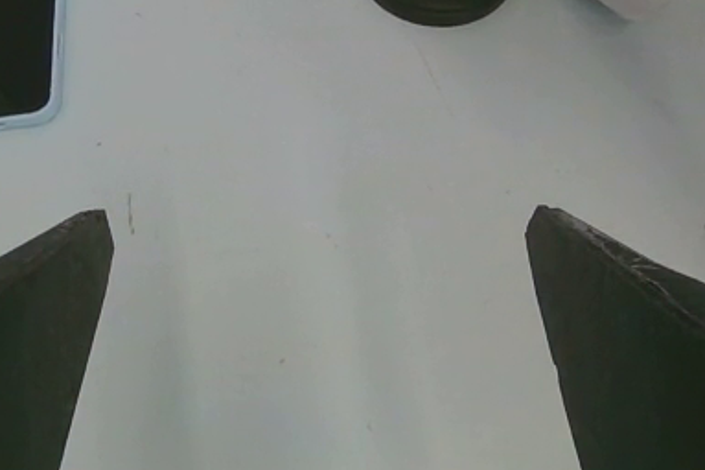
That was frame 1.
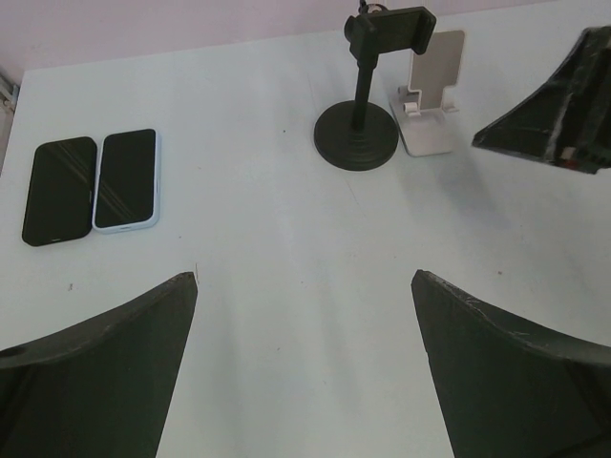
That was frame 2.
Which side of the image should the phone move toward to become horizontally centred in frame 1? right
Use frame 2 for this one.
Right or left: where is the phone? left
